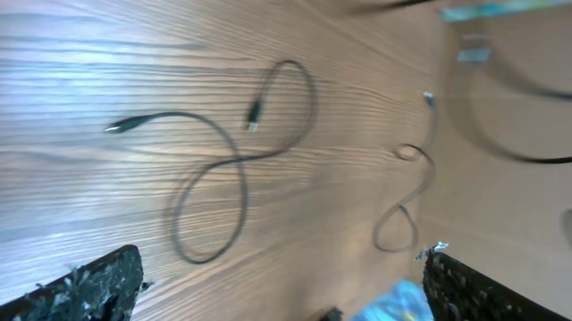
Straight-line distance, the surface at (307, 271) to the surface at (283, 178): 210 mm.
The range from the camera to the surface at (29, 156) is 247 mm.
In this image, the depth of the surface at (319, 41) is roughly 478 mm.
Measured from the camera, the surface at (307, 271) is 559 mm away.
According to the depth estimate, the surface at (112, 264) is 79 mm from the camera.
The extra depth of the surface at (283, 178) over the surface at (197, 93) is 125 mm.
